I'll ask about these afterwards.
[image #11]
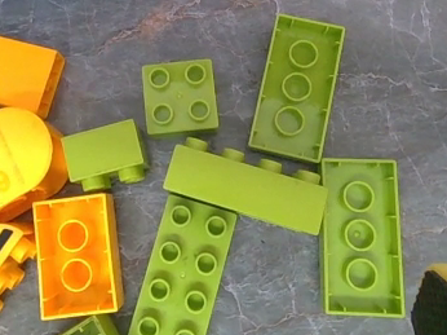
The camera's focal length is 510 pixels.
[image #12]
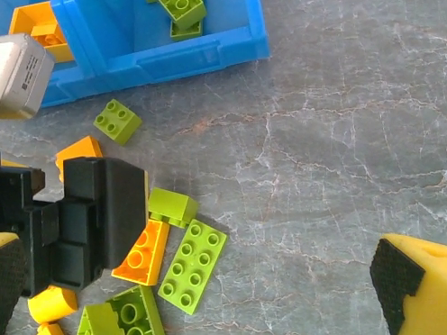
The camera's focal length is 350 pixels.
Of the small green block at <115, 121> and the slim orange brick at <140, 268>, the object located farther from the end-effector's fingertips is the small green block.
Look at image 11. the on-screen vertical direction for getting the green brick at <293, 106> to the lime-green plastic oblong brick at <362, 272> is down
